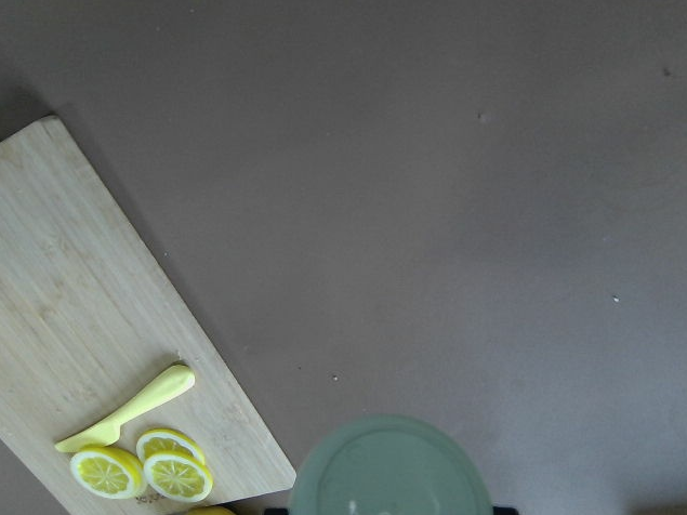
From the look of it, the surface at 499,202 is 30 centimetres from the camera.
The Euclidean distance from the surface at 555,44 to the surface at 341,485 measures 24 centimetres.
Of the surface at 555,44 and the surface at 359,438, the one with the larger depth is the surface at 555,44.
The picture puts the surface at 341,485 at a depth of 15 centimetres.
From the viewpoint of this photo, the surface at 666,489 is 38 centimetres away.
